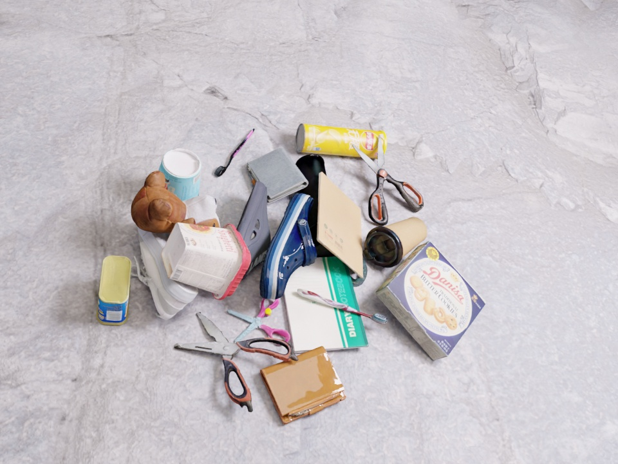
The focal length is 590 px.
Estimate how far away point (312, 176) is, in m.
1.26
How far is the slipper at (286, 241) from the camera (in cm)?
117.3
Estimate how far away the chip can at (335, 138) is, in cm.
143.4
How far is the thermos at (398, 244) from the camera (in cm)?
128.7
